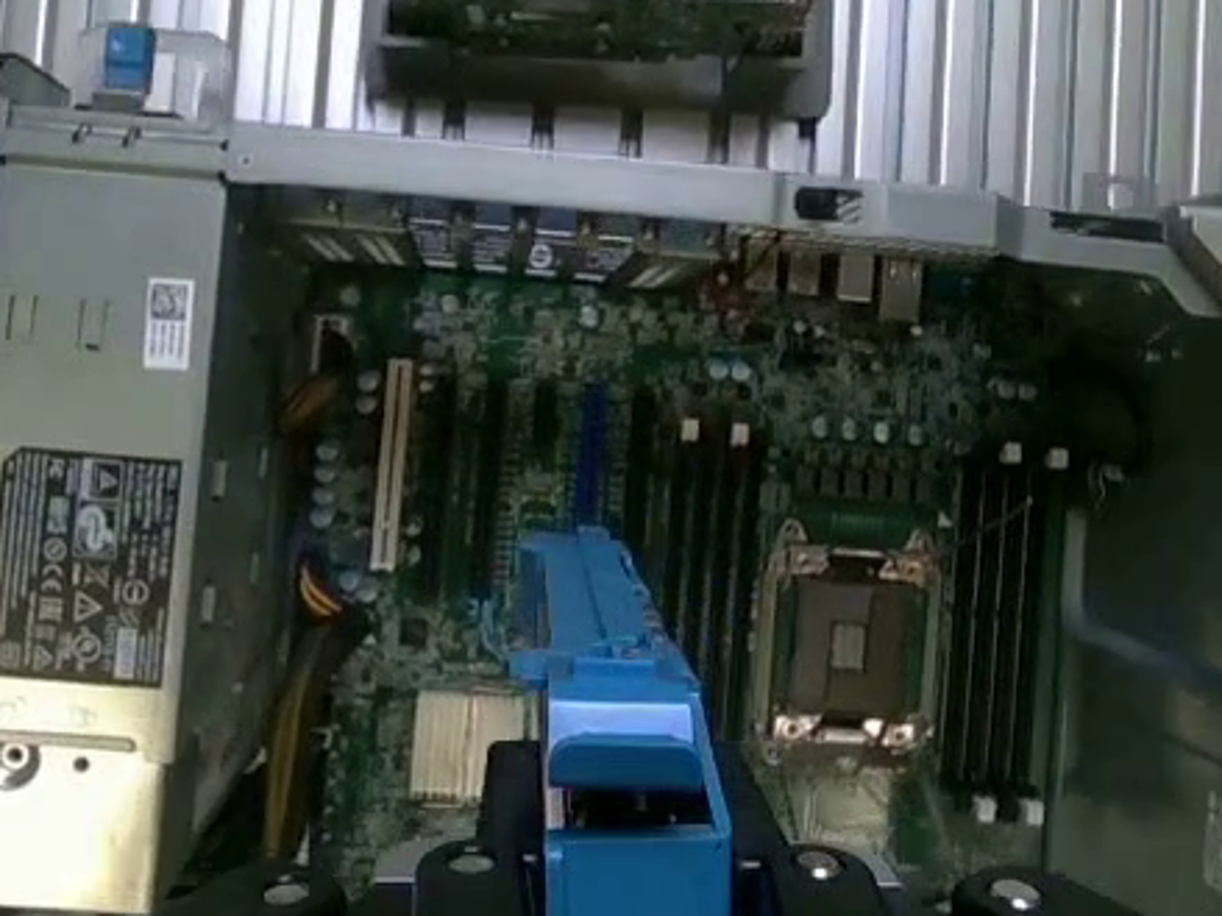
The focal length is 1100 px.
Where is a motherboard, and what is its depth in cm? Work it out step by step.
Location: (830, 466)
Opposite edges: (302, 566), (1053, 562)
Span in the image = sqrt((1053 - 302)^2 + (566 - 562)^2) = 751 px
Physical span ≈ 31.6 cm
Distance from the camera = focal length * physical span / span in the image = 1100 * 31.6 / 751 = 46.3 cm
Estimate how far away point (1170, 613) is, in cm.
39.9
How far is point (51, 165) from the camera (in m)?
0.308
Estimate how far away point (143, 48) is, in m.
0.315
